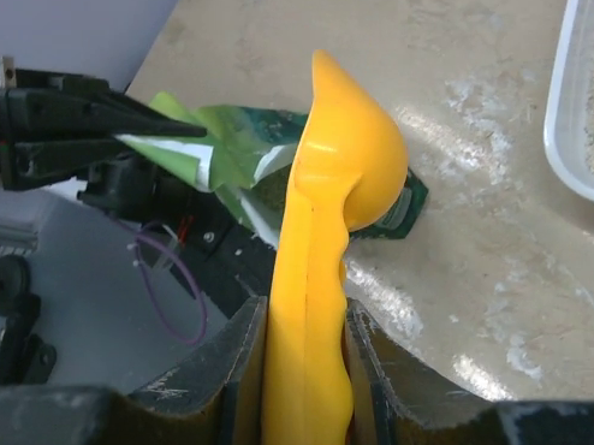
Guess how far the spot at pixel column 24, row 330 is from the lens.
78.4 centimetres.
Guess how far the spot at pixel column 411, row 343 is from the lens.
48.2 centimetres.
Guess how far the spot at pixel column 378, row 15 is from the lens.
57.7 centimetres.
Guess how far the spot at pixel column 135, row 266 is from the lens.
70.6 centimetres.
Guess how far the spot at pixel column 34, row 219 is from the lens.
85.2 centimetres.
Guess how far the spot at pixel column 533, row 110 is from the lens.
46.4 centimetres.
